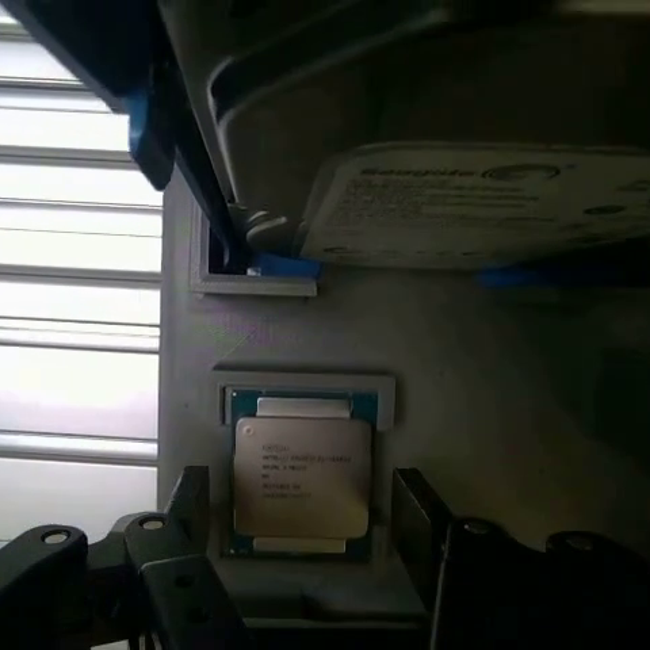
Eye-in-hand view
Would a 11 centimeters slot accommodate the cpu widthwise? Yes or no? yes
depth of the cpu 16.4 centimeters
